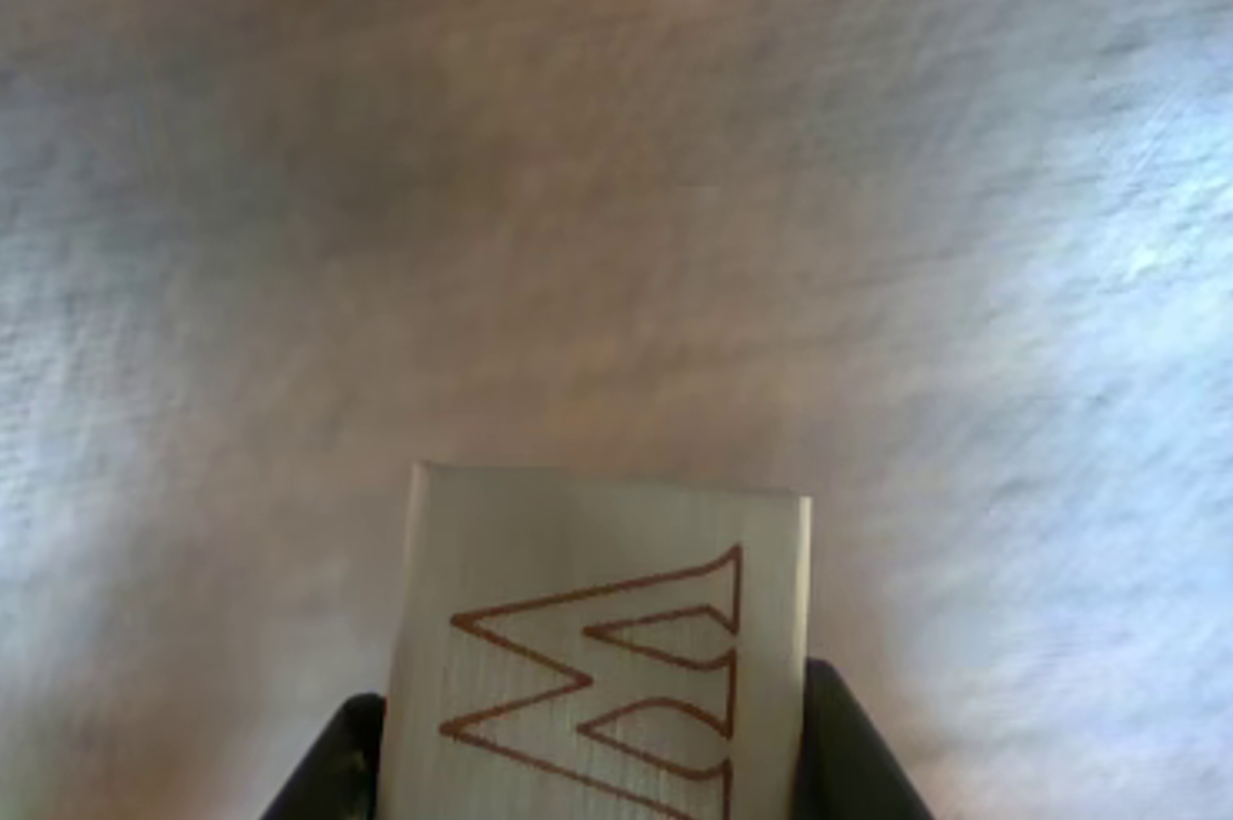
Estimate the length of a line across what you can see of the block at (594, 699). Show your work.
Physical span ~ 3.1 cm
Edges: (392, 681), (797, 718)
Apparent span = sqrt((797 - 392)**2 + (718 - 681)**2) = 407 px
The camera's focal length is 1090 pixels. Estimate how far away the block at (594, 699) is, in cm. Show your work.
Depth = focal length * physical span / apparent span = 1090 * 3.1 / 407 = 8.3 cm
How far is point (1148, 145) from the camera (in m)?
0.122
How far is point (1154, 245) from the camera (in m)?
0.130
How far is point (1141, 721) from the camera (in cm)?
18.7
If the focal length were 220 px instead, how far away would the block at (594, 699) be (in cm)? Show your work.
Depth = focal length * physical span / apparent span = 220 * 3.1 / 407 = 1.7 cm
